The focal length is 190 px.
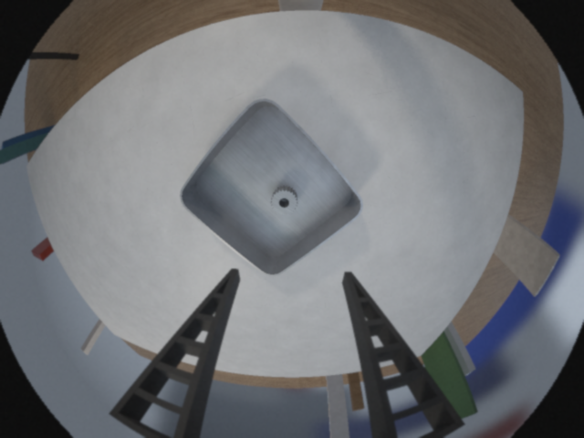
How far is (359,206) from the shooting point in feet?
0.795

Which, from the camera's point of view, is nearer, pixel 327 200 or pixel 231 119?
pixel 231 119

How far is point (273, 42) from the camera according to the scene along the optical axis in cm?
18.4

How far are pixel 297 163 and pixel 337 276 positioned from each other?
228 millimetres

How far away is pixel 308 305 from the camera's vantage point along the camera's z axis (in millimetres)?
400

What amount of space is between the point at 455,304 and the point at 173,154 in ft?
2.840

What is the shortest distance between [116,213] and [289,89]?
435 mm

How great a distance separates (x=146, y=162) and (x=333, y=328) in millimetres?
571

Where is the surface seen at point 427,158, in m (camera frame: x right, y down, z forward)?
(0.223, -0.100, 0.251)

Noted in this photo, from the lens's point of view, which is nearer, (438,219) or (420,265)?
(438,219)

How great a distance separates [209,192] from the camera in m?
0.282

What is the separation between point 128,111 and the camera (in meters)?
0.214

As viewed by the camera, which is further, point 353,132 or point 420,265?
point 420,265

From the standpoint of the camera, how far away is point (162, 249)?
342mm

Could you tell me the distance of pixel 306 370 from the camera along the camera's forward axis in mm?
614

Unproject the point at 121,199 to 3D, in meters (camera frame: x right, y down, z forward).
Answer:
(-0.357, -0.041, 0.290)

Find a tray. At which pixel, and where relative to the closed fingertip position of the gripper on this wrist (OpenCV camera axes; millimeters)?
[253, 182], offset (-57, -88, 165)

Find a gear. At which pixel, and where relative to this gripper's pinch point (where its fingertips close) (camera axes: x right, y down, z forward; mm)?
(284,204), offset (-11, -55, 166)

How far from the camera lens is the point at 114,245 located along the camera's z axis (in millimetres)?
347
